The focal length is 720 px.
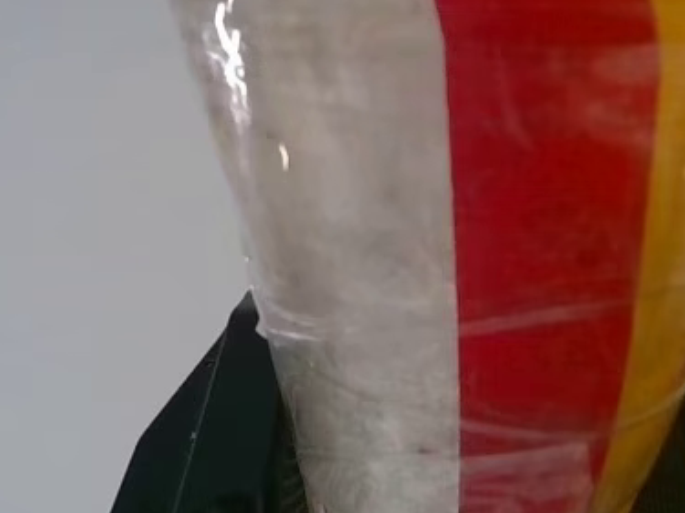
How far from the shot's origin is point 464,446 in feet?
0.209

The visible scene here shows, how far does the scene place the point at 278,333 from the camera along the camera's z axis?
6.7cm

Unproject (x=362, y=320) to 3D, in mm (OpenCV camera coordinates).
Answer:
(2, 5, 61)

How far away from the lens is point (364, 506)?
0.071 m

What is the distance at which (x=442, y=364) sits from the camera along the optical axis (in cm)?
6.0

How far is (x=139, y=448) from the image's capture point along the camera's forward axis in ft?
0.213

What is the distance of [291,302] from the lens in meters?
0.064

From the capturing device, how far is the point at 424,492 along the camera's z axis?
0.221 ft

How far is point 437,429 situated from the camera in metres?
0.063

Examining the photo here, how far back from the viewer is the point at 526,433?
0.062 metres

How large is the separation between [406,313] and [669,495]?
0.032 meters

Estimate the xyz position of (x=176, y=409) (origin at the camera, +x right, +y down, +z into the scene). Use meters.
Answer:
(-0.015, 0.014, 0.068)

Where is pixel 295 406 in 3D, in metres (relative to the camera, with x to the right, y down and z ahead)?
(-0.004, 0.014, 0.069)

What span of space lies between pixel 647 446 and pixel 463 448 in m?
0.018

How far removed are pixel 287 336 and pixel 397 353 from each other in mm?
11

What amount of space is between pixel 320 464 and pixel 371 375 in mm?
13
